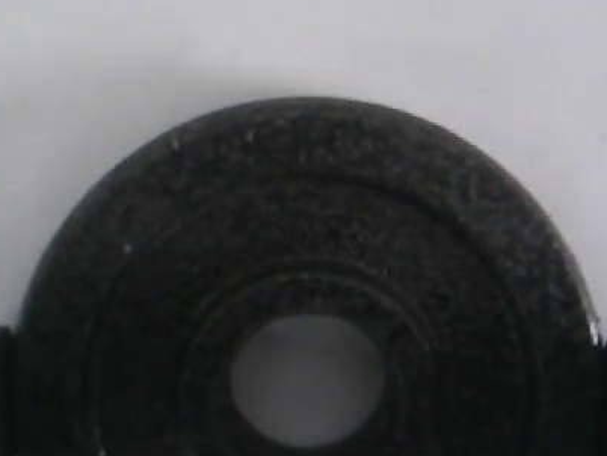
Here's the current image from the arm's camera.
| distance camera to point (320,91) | 121 millimeters. |
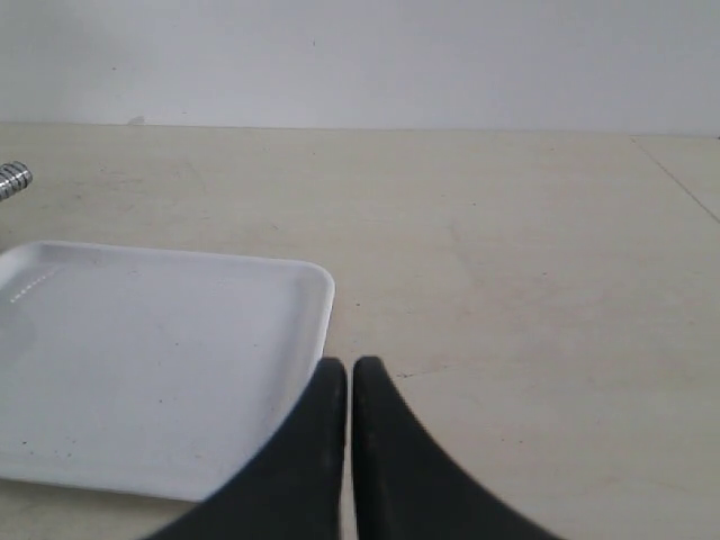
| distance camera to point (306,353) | 357 millimeters. |
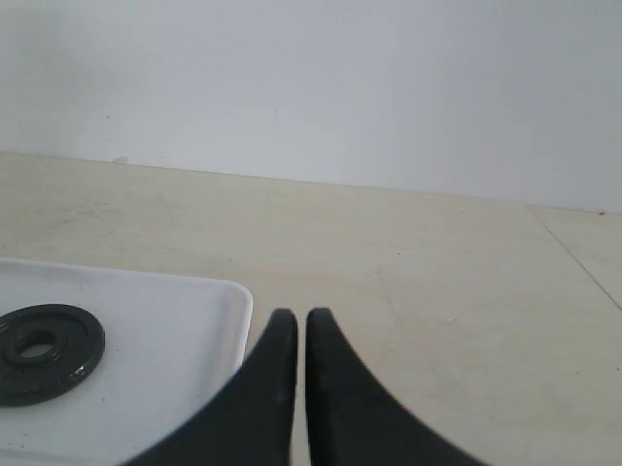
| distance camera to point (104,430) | 306 millimeters. |
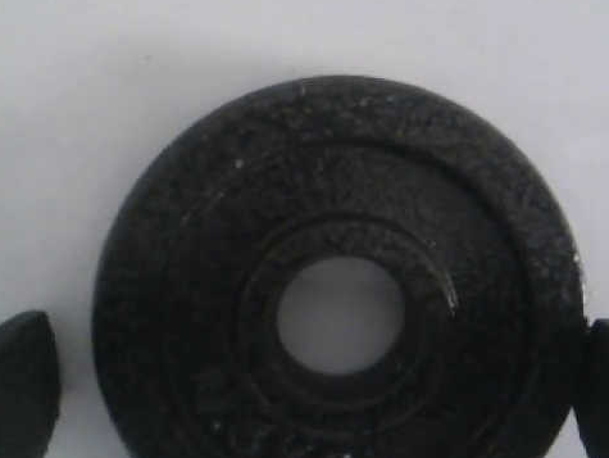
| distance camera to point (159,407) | 110 millimeters. |
